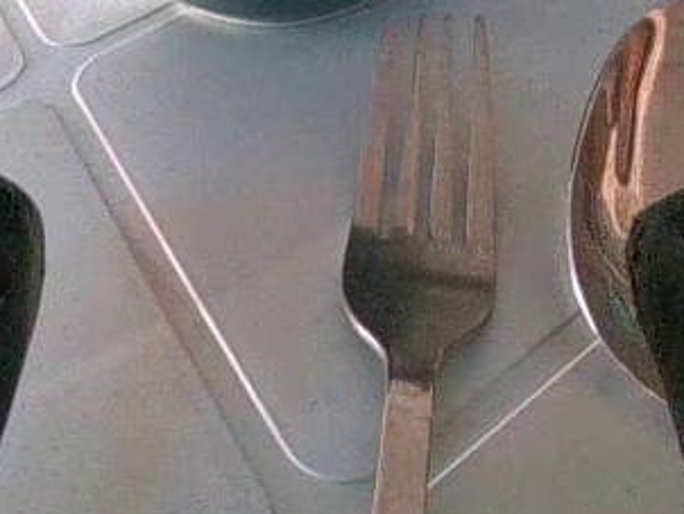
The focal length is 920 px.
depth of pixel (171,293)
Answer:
about 13.3 cm
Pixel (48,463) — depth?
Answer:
about 11.7 cm
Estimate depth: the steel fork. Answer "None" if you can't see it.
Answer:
about 13.0 cm
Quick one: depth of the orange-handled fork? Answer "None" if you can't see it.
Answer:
None
